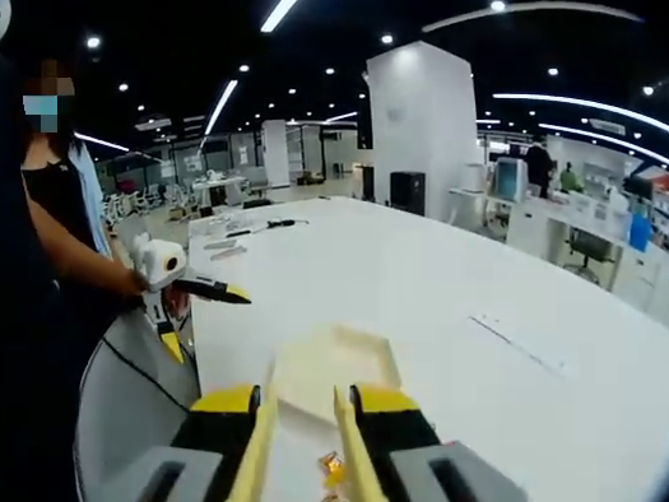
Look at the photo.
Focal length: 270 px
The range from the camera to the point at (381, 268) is 0.83 m.
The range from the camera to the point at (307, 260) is 0.90 m.
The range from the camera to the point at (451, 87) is 2.62 m.
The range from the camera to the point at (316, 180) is 5.64 m.
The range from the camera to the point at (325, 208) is 1.70 m.
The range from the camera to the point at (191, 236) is 1.27 m.
